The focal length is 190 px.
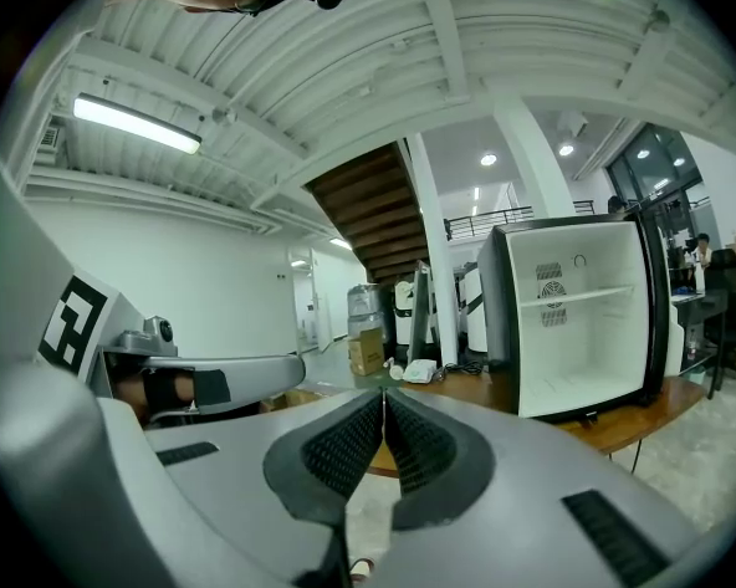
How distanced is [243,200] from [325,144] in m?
2.099

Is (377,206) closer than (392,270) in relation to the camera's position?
Yes

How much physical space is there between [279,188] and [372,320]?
2.593 meters

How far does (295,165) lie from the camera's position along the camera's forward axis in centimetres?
230.0

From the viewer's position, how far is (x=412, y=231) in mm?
3264

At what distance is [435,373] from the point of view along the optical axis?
0.925 meters

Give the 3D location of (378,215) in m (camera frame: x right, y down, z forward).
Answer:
(0.183, -1.426, 3.258)

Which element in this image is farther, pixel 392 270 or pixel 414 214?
pixel 392 270

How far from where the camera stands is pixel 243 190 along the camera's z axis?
2.819m

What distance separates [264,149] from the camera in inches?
81.62

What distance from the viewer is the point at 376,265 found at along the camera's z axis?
4.191m

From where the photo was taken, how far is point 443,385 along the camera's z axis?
0.828m

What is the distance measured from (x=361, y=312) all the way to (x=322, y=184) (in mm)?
2223

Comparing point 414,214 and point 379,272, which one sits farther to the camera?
point 379,272

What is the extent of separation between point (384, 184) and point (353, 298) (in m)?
1.954

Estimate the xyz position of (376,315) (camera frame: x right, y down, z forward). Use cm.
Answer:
(13.2, 35.1, 308.2)

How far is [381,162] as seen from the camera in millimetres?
2399
